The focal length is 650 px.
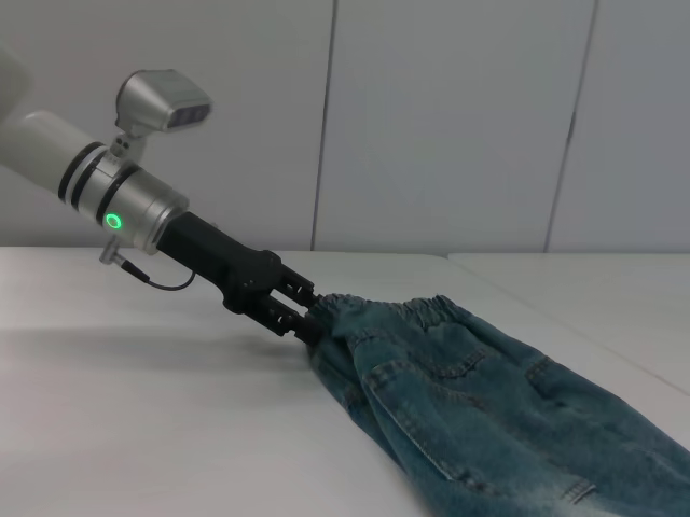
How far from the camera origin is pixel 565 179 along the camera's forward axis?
938 millimetres

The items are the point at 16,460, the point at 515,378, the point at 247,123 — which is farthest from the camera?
the point at 247,123

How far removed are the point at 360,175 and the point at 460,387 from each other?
0.412m

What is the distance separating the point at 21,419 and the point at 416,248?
586 millimetres

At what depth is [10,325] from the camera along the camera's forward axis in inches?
20.76

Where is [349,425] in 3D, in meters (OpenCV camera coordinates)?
(-0.001, 0.111, 0.437)

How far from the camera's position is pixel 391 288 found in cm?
74.2

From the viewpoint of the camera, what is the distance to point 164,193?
1.547 ft

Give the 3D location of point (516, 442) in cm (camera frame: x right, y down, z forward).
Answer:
(10.4, 11.5, 41.3)

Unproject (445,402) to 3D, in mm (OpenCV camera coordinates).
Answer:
(63, 95, 438)

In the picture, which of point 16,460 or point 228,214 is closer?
point 16,460

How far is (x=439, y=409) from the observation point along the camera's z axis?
16.80 inches

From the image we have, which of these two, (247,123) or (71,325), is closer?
(71,325)

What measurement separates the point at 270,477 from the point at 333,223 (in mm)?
503

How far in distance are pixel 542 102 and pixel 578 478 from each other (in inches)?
24.09

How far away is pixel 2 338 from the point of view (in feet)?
1.655

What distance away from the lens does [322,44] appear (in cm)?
76.1

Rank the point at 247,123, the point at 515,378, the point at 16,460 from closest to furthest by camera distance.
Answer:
the point at 16,460 → the point at 515,378 → the point at 247,123

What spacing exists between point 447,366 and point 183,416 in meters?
0.197

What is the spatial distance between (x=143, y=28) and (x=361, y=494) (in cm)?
55.3

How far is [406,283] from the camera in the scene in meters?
0.763

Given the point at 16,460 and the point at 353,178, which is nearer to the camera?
the point at 16,460

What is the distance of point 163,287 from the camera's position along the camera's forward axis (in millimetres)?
644
